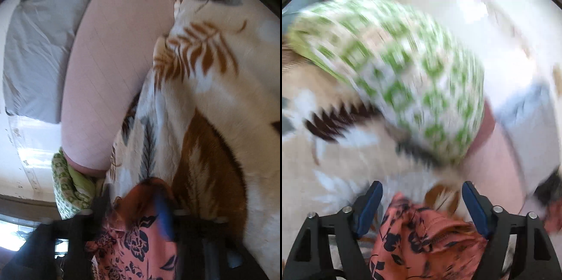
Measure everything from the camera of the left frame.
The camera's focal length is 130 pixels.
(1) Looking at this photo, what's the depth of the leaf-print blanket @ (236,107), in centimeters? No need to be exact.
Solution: Approximately 8 centimeters
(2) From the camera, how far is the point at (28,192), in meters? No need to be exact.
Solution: Approximately 0.93 meters
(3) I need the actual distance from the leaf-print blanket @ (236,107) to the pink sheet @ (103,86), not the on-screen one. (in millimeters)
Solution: Approximately 283 millimeters
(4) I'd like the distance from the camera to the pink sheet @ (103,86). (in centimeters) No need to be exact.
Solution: Approximately 29 centimeters
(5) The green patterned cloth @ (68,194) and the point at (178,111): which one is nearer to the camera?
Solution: The point at (178,111)
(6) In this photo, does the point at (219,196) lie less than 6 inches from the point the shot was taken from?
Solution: Yep
